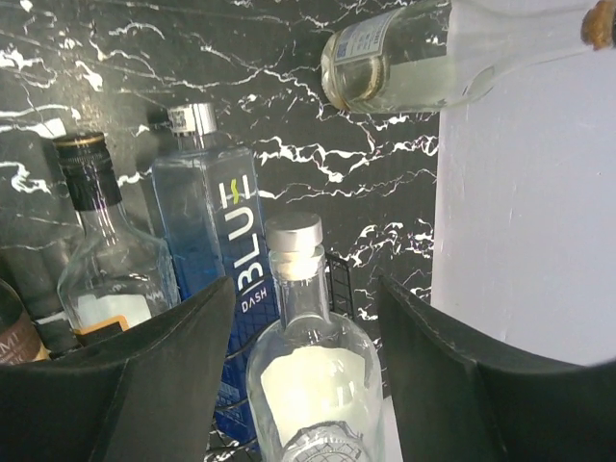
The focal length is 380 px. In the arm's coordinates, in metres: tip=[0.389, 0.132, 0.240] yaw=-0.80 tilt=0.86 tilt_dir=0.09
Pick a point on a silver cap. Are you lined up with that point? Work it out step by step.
Silver cap: pixel (295, 231)
Where the gripper would land if lowered straight down: (169, 215)
Offset right in the image ≈ 0.032 m
Offset up in the image ≈ 0.007 m (measured parallel to the ground, though from here the point appears below the landing spot)
Image right, in the arm's axes = (cos(yaw), sin(yaw)) = (cos(-0.80), sin(-0.80)) = (0.697, -0.717)
Image up, in the arm's axes = (-sin(yaw), cos(yaw)) = (0.717, 0.697)
Move = offset right · image right + offset up · image up = 0.032 · (0.697, -0.717) + 0.007 · (0.717, 0.697) = (0.027, -0.018) m
Goal = tip + move = (0.389, 0.132) + (0.027, -0.018) = (0.416, 0.114) m
Distance to move = √(0.027² + (-0.018)²) = 0.032 m
Lined up (within 0.02 m)? 0.032 ≥ 0.02, so no
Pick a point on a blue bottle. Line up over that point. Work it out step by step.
Blue bottle: pixel (206, 190)
Where the gripper would land if lowered straight down: (169, 215)
Offset right in the image ≈ 0.017 m
Offset up in the image ≈ 0.022 m
Image right, in the arm's axes = (cos(yaw), sin(yaw)) = (cos(-0.80), sin(-0.80)) = (0.697, -0.717)
Image up, in the arm's axes = (-sin(yaw), cos(yaw)) = (0.717, 0.697)
Move = offset right · image right + offset up · image up = 0.017 · (0.697, -0.717) + 0.022 · (0.717, 0.697) = (0.028, 0.003) m
Goal = tip + move = (0.389, 0.132) + (0.028, 0.003) = (0.417, 0.135) m
Distance to move = √(0.028² + 0.003²) = 0.028 m
Lined up before the move (within 0.02 m)? 0.028 ≥ 0.02, so no
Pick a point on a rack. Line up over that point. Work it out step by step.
Rack: pixel (223, 448)
Where the gripper would land if lowered straight down: (169, 215)
Offset right in the image ≈ 0.027 m
Offset up in the image ≈ -0.221 m
Image right, in the arm's axes = (cos(yaw), sin(yaw)) = (cos(-0.80), sin(-0.80)) = (0.697, -0.717)
Image up, in the arm's axes = (-sin(yaw), cos(yaw)) = (0.717, 0.697)
Move = offset right · image right + offset up · image up = 0.027 · (0.697, -0.717) + (-0.221) · (0.717, 0.697) = (-0.140, -0.173) m
Goal = tip + move = (0.389, 0.132) + (-0.140, -0.173) = (0.249, -0.041) m
Distance to move = √((-0.140)² + (-0.173)²) = 0.223 m
Lined up before the move (within 0.02 m)? 0.223 ≥ 0.02, so no
